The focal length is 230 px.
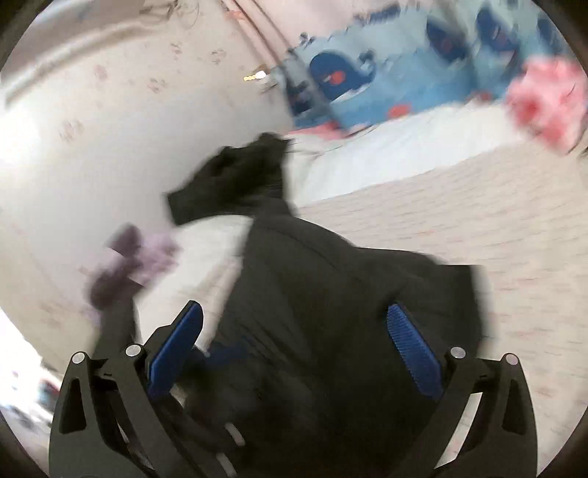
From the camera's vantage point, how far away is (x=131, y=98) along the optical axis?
77.1cm

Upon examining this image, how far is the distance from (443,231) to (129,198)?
111.5cm

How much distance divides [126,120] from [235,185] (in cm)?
71.4

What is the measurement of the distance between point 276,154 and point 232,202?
25.6cm

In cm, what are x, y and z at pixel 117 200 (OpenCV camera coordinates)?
(-77.6, -17.1, 77.3)

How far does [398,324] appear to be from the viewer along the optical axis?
0.093m

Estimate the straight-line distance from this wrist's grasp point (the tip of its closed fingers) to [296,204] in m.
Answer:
0.623

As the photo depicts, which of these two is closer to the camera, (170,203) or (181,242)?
(181,242)

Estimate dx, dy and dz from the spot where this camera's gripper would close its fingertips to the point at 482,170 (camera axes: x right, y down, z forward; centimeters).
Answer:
(40.1, -18.4, 21.0)

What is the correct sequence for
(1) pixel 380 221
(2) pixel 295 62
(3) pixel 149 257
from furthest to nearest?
(2) pixel 295 62, (3) pixel 149 257, (1) pixel 380 221

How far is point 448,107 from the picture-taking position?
53.0cm

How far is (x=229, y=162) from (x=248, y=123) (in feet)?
1.880

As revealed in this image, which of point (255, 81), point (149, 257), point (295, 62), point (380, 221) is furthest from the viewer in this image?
point (255, 81)

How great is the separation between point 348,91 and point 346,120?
0.426ft

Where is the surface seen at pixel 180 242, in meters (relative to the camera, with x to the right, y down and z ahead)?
(-0.370, 0.008, 0.685)

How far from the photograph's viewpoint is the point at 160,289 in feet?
1.776

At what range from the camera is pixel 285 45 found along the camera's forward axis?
722mm

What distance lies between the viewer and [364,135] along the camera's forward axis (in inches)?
30.81

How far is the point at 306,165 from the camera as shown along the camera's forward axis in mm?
862

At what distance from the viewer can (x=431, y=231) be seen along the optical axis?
13.31 inches

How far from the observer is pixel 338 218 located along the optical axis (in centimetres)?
53.7

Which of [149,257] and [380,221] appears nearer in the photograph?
[380,221]

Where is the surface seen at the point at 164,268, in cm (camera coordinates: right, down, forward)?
(-38.6, 8.5, 60.1)

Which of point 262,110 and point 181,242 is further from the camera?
point 262,110

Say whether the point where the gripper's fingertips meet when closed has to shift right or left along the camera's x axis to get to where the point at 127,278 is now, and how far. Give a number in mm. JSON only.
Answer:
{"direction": "left", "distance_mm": 486}

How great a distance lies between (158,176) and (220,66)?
783mm

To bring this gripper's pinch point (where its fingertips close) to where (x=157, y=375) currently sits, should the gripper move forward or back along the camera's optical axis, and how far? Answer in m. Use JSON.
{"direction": "back", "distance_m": 0.072}
